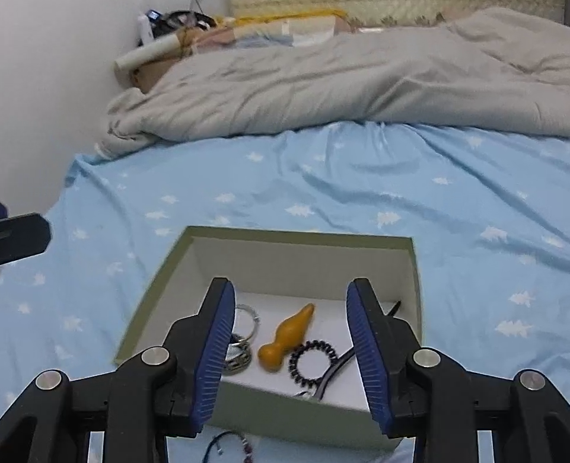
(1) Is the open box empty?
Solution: No, there are several small items inside it.
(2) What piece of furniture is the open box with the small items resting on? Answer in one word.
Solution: Bed
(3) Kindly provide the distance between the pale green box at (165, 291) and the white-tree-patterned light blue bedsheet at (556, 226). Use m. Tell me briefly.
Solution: ~0.532 meters
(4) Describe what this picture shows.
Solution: A two-fingered gripper is held over an open green-edged box containing an orange gourd-shaped object, a dark beaded bracelet and other small items, on a light blue patterned sheet with a grey-beige cover behind it.
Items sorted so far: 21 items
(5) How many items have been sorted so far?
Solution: 21 items
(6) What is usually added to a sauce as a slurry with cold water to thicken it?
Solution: Cornstarch
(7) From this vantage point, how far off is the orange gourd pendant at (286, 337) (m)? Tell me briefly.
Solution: About 0.378 meters from the camera.
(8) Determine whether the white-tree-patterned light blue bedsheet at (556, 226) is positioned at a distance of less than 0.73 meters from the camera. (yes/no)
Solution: Yes
